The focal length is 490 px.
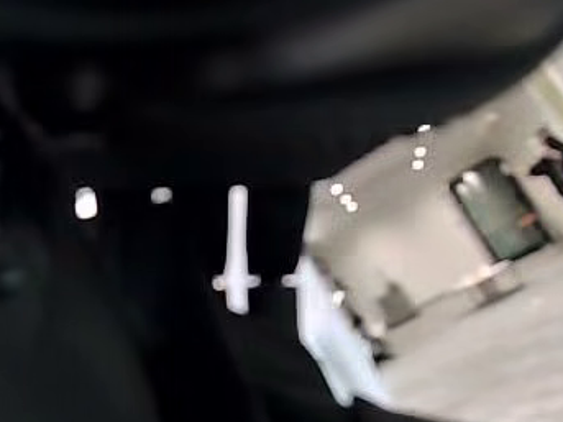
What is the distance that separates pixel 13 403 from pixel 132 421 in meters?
0.015

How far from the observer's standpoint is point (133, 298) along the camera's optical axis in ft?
0.259

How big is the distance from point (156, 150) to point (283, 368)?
0.159 feet

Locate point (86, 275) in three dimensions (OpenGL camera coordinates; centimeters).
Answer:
(-2.4, -0.8, -5.8)

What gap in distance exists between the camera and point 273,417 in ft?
0.264

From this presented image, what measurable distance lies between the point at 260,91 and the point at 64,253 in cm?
3.0

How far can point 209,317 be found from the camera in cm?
8.0

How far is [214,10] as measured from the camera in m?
0.054

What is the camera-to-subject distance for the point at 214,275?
0.103 metres

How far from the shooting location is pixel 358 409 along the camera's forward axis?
3.31 inches

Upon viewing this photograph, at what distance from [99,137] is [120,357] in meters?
0.028

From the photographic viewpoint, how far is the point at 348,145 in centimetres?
7.2

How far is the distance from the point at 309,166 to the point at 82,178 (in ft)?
0.106

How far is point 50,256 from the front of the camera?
0.053 metres

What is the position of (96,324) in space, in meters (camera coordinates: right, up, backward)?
(-0.023, -0.014, -0.057)

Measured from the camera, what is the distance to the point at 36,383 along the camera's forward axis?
0.172ft

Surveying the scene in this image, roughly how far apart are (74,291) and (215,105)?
0.028 metres

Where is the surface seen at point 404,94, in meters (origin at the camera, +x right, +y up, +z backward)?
(0.015, 0.014, -0.068)
